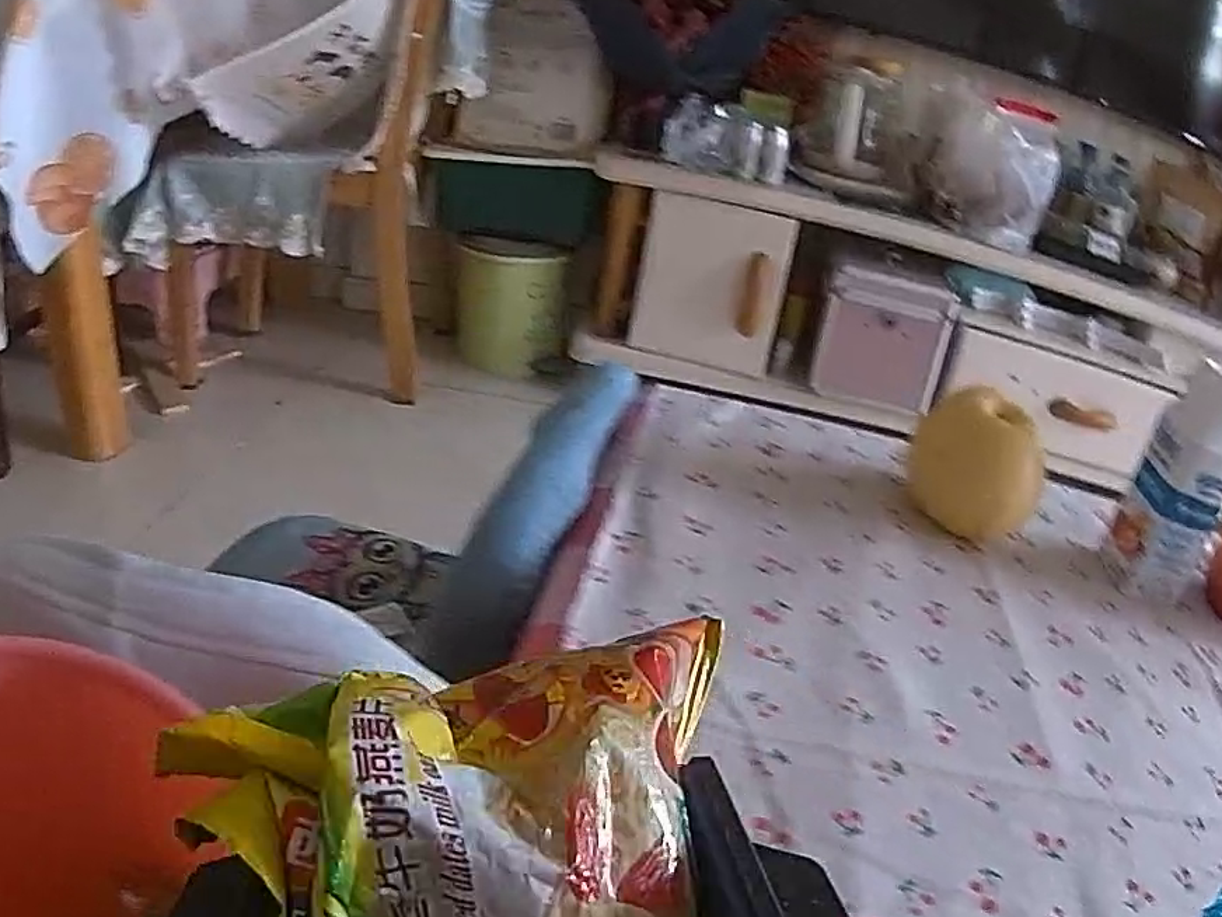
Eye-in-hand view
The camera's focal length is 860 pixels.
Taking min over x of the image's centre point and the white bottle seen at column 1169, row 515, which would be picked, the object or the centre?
the centre

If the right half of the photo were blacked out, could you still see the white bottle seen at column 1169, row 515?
no

